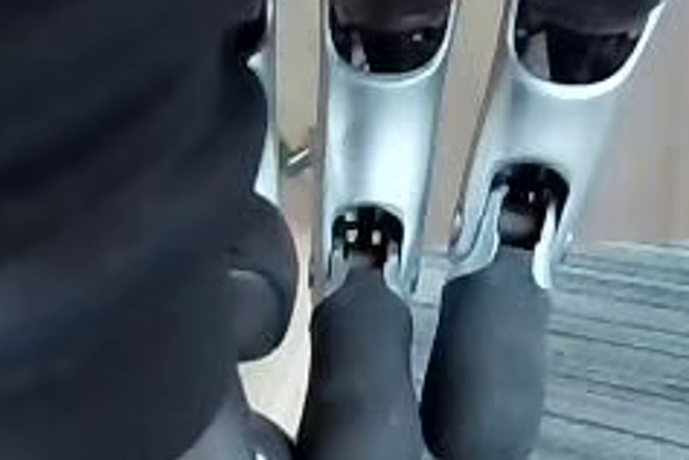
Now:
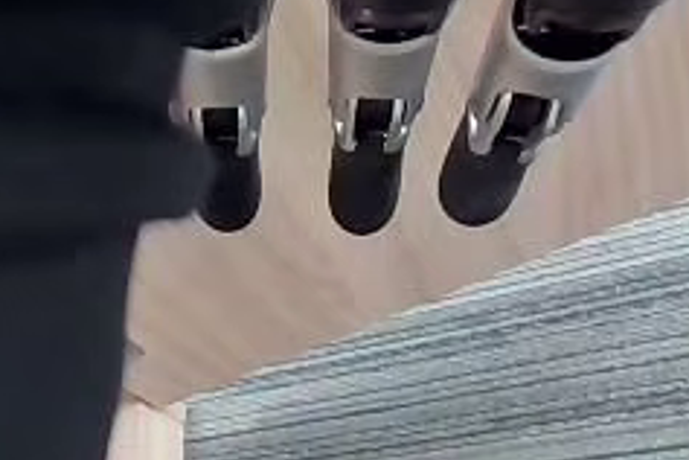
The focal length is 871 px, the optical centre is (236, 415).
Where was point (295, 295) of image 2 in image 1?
hidden
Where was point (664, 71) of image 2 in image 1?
out of view
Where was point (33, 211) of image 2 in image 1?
on the gripper
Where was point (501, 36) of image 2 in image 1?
on the gripper
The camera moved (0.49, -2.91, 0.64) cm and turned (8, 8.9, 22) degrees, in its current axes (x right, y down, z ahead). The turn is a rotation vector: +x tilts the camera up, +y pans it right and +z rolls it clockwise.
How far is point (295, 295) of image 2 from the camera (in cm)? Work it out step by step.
Same point in image 1: hidden, so can't triangulate
Depth by eye ≈ 59.7 cm
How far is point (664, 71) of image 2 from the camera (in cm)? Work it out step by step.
Same point in image 1: out of view, so can't triangulate
Depth by eye ≈ 46.3 cm
